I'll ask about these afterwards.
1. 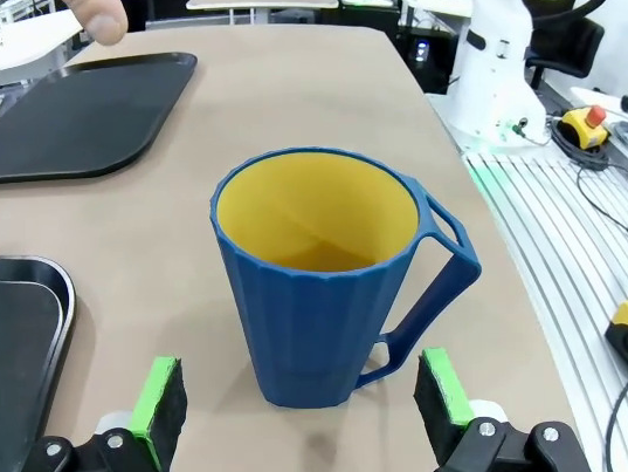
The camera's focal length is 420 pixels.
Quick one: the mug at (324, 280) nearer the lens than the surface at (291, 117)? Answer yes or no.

yes

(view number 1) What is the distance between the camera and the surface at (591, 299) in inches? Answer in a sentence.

In camera coordinates, the surface at (591, 299) has a depth of 18.1 inches.

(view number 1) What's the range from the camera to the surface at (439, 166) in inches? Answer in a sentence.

Looking through the camera, the surface at (439, 166) is about 15.7 inches away.

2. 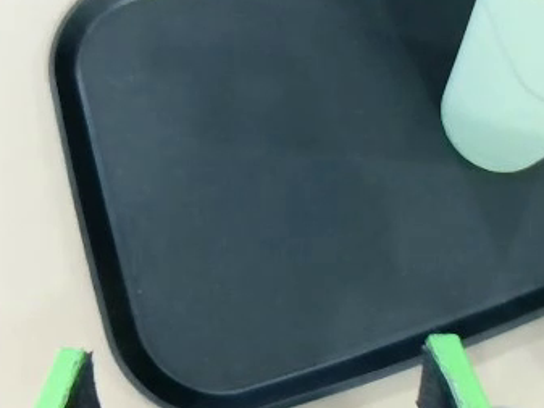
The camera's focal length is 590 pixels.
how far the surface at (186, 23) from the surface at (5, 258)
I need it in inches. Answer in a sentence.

distance from the surface at (186, 23) to the surface at (5, 258) is roughly 6.8 inches

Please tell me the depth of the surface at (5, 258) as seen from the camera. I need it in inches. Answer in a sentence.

The range from the camera to the surface at (5, 258) is 12.2 inches.

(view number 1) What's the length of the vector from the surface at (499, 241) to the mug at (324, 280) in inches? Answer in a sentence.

The vector from the surface at (499, 241) to the mug at (324, 280) has a length of 9.5 inches.

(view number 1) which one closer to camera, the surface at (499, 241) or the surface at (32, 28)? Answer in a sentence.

Comparing the surface at (499, 241) and the surface at (32, 28), the smaller distance from the camera belongs to the surface at (499, 241).

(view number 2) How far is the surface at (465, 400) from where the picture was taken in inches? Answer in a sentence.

The camera depth at the surface at (465, 400) is 4.3 inches.

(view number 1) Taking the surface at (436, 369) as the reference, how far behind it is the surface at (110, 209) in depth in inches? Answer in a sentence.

Seen from the camera, the surface at (110, 209) lies further off than the surface at (436, 369) by about 8.3 inches.

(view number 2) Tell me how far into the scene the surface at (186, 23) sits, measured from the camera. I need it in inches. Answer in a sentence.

The distance from the camera to the surface at (186, 23) comes out to 13.1 inches.

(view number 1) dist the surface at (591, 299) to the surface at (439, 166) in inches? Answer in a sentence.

The surface at (439, 166) lies at a distance from the surface at (591, 299) of about 11.2 inches.

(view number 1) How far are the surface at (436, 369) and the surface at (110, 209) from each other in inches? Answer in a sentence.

The direct distance between the surface at (436, 369) and the surface at (110, 209) works out to 12.0 inches.

